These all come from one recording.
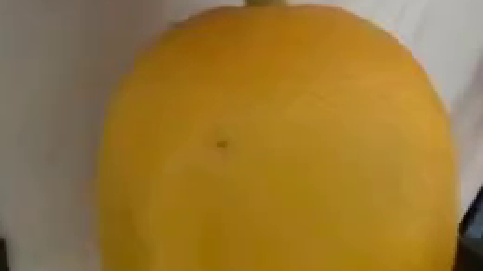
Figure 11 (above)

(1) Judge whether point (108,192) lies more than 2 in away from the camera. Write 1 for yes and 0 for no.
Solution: 1
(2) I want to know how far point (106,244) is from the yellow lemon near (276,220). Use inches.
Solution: 1.0
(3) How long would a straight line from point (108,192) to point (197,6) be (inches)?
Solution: 1.8
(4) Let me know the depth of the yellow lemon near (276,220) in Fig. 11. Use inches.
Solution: 2.9
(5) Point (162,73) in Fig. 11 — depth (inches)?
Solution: 3.2
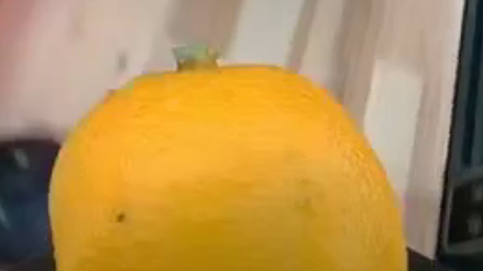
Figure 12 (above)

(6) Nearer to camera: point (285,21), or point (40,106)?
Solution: point (40,106)
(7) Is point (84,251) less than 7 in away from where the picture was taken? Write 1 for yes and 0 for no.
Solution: 1
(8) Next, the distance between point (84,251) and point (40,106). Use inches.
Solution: 9.6
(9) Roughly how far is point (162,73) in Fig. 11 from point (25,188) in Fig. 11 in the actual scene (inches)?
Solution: 1.7
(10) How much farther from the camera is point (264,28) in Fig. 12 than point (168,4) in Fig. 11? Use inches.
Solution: 9.9
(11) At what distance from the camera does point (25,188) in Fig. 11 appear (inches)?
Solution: 4.2
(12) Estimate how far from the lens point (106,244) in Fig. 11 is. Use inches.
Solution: 3.3
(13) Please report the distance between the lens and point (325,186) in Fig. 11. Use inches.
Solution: 3.0
